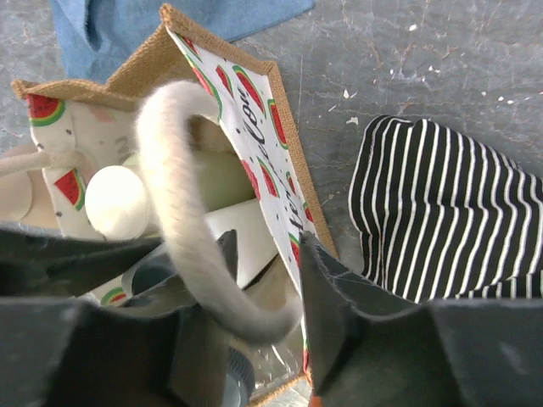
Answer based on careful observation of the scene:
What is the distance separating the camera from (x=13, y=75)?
1.331 feet

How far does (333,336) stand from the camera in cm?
7.2

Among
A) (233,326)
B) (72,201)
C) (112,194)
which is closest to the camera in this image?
(233,326)

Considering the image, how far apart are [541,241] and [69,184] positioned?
327 millimetres

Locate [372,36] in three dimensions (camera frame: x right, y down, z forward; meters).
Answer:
(0.089, -0.148, 0.289)

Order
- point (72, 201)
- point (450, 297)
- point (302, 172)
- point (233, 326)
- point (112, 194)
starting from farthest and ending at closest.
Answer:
1. point (302, 172)
2. point (450, 297)
3. point (72, 201)
4. point (112, 194)
5. point (233, 326)

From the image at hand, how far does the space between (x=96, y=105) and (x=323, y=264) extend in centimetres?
23.0

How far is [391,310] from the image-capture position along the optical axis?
0.07m

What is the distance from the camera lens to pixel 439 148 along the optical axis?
237 mm

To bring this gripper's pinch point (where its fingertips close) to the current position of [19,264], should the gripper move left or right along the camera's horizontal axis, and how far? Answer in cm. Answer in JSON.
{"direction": "left", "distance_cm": 9.9}

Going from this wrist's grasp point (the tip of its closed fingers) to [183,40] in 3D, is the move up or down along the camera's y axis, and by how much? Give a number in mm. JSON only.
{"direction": "up", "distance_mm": 105}

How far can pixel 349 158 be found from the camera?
307mm

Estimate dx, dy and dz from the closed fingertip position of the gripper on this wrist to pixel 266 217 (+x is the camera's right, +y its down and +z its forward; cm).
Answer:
(0.0, -1.0, 1.9)

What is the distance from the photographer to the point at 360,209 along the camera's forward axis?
10.29 inches

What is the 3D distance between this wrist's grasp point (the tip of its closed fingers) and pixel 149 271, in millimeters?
67

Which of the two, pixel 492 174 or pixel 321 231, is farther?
pixel 321 231

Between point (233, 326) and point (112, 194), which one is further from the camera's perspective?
point (112, 194)

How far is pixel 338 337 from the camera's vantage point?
0.07m

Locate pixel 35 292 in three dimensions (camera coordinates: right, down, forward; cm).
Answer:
(-11.5, 4.3, 16.0)

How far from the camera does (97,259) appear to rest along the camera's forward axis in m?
0.17

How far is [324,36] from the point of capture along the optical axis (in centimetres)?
30.0

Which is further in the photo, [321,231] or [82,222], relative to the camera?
[321,231]

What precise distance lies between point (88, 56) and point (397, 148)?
1.037 feet

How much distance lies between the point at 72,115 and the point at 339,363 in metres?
0.24

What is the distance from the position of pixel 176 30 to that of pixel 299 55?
0.16 metres

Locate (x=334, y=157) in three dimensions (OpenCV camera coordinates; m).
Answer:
(0.059, -0.044, 0.311)

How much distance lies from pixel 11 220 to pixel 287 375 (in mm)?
220
